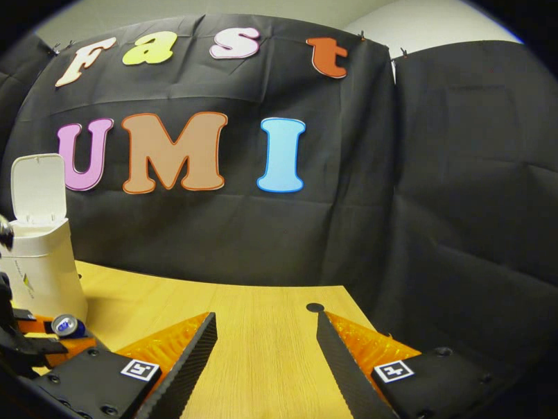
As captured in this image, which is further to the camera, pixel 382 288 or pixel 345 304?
pixel 382 288

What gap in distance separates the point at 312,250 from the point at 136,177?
691 millimetres

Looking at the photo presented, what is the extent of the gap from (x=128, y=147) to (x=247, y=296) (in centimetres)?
70.2

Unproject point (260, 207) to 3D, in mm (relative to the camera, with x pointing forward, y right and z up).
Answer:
(760, -61, 8)

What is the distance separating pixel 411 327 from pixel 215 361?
742 mm

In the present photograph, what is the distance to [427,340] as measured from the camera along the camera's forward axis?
1.878 feet

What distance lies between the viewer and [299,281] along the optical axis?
82.1 cm

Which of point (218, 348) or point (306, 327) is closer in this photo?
point (218, 348)

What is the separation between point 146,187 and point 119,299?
423 mm

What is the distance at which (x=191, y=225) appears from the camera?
0.73 metres

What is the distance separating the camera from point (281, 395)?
266mm

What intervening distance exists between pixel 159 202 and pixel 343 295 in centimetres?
71.9

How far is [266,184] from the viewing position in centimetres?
75.6

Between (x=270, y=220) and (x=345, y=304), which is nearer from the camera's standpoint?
(x=345, y=304)

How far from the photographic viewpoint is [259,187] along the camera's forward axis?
2.469 ft

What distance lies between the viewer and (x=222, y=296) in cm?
62.5

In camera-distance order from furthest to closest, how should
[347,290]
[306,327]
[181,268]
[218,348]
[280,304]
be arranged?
[347,290], [181,268], [280,304], [306,327], [218,348]

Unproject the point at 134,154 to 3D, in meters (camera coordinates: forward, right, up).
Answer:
(0.655, -0.490, 0.232)

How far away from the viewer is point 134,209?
681 millimetres

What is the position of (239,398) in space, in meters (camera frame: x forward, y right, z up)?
(0.246, -0.059, -0.352)

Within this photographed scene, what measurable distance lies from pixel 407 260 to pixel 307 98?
0.77m

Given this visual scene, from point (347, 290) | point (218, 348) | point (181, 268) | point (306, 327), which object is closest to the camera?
point (218, 348)

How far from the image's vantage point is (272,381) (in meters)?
0.30
